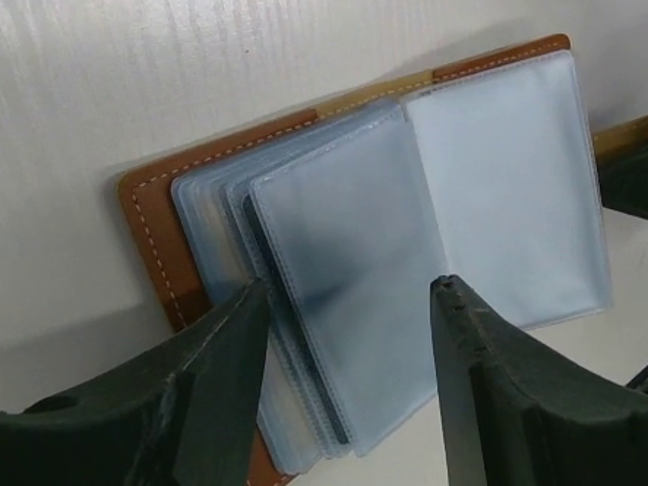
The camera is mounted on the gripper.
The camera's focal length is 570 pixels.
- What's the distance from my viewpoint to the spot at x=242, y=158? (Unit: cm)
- 14.6 centimeters
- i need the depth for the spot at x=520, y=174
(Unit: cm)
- 18.5 centimeters
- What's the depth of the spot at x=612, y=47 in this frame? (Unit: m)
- 0.238 meters
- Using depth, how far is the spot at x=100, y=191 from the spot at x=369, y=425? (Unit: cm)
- 10.1 centimeters
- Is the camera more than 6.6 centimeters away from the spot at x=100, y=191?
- yep
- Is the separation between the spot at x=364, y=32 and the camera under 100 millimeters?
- nope
